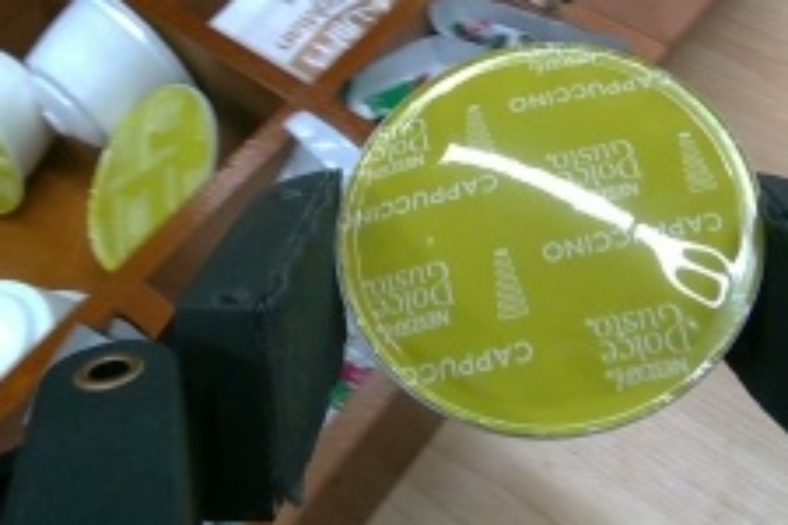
- gripper aperture needed for the yellow-green Cappuccino lid near <551, 243> in centimetres?
= 4.7
- I'd like the distance from the camera to the yellow-green Cappuccino lid near <551, 243>. Use centimetres.
= 8.5
